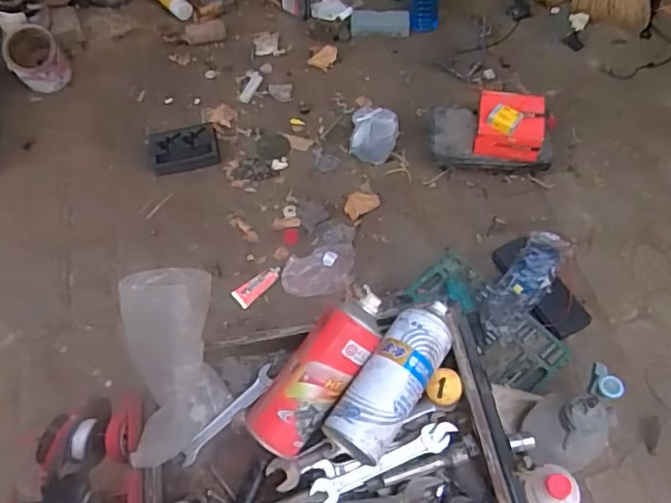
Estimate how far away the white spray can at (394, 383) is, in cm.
60.5
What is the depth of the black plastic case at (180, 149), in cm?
174.4
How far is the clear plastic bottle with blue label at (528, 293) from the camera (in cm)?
145.7
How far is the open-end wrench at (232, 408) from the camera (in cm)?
65.3
